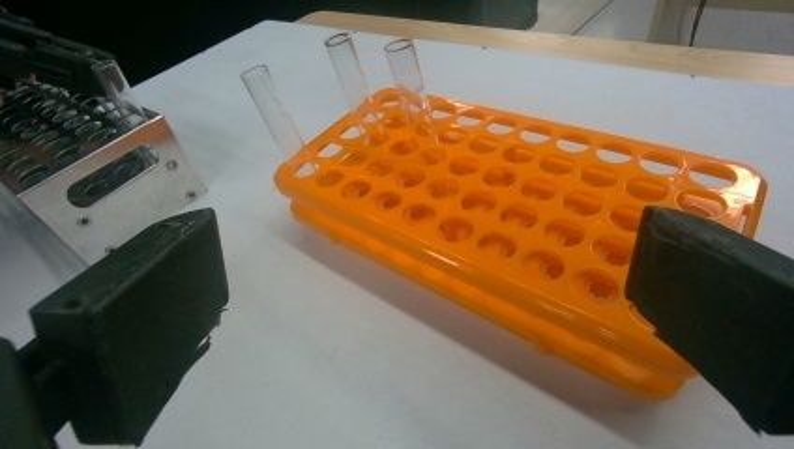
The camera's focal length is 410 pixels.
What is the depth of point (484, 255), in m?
0.186
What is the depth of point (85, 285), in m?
0.058
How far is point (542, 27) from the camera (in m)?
2.076
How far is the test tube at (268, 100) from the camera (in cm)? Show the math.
True size: about 5.3 cm
Edge pixels: (252, 68), (294, 151)
Apparent size = sqrt((294 - 252)^2 + (151 - 68)^2) = 93 px
Distance = focal length * true size / apparent size = 410 * 5.3 / 93 = 23.4 cm
